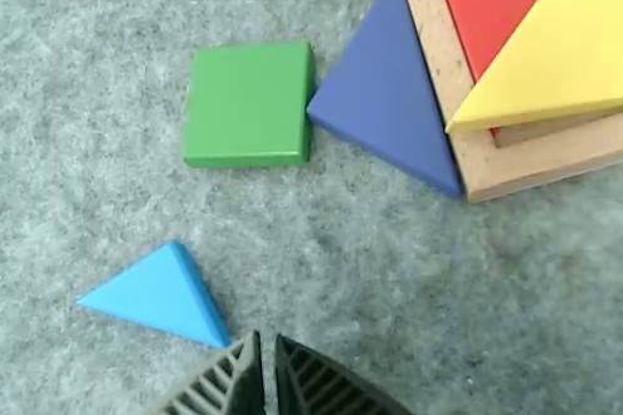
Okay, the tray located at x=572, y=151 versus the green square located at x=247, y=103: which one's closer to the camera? The tray
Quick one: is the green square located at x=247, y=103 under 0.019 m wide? No
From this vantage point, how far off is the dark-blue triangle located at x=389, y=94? About 0.164 m
